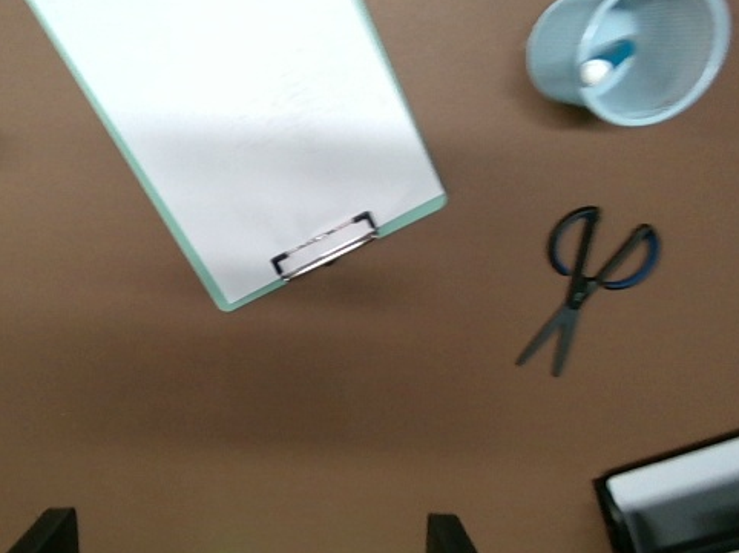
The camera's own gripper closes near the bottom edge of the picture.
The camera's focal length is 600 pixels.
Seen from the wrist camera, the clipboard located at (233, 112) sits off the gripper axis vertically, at 18.2cm up.
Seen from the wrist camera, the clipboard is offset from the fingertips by 3.6cm left.
